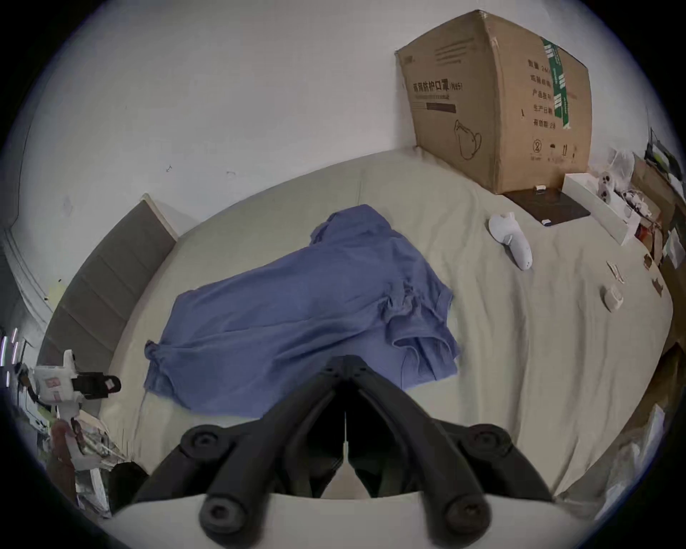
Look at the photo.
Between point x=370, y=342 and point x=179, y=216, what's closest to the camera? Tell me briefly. The closer one is point x=370, y=342.
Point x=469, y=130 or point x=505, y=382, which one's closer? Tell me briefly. It's point x=505, y=382.
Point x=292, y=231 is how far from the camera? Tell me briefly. 52.6 cm.
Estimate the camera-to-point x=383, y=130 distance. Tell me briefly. Close to 79.2 cm.
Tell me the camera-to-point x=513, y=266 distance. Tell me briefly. That's 26.6 cm.
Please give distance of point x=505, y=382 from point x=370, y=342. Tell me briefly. 18.4 cm or so.
